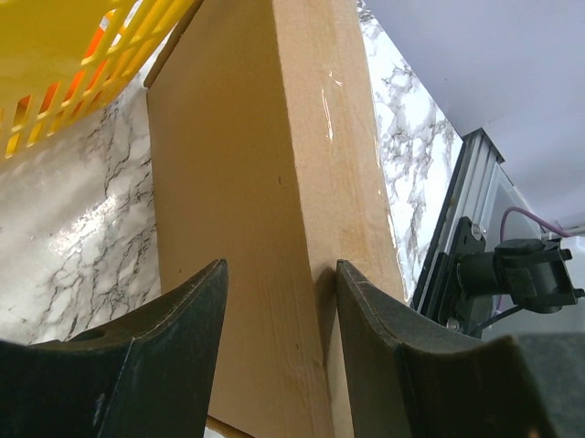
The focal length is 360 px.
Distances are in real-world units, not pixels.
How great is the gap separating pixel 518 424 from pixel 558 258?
0.472 meters

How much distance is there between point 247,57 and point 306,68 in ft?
0.106

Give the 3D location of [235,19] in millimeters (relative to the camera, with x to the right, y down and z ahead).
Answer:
(-31, -105, 183)

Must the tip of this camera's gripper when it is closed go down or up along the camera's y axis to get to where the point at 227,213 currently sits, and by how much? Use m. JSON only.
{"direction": "up", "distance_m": 0.024}

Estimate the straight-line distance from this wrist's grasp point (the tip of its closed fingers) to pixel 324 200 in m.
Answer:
0.035

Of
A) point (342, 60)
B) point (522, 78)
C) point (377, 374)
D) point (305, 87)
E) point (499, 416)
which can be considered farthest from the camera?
point (522, 78)

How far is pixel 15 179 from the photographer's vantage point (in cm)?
24.1

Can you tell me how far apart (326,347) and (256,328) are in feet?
0.148

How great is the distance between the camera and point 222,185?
0.197 meters

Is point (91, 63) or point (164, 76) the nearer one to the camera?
point (91, 63)

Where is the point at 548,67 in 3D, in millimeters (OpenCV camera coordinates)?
(401, -247, 558)

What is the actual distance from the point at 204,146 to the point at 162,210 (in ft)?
0.281

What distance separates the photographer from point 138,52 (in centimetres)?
20.9

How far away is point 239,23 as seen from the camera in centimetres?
18.0

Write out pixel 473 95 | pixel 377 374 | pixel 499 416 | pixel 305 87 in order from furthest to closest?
pixel 473 95 → pixel 305 87 → pixel 377 374 → pixel 499 416

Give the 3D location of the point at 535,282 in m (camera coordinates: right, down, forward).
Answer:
(0.286, 0.071, 0.422)

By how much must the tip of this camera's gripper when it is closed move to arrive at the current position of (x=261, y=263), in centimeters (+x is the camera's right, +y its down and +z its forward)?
(-0.9, 0.0, 1.8)

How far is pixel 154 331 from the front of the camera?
0.077 meters

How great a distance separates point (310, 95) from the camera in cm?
16.4

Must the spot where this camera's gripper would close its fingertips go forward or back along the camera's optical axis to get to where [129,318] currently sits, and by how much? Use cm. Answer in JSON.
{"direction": "back", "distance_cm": 6.3}

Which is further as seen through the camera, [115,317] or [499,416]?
[115,317]

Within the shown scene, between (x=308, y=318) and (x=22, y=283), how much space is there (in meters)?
0.205

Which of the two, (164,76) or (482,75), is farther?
(482,75)

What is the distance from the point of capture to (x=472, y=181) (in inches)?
25.08

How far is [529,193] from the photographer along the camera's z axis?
2.436 ft

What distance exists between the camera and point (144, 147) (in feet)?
0.982

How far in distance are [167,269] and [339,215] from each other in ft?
0.535
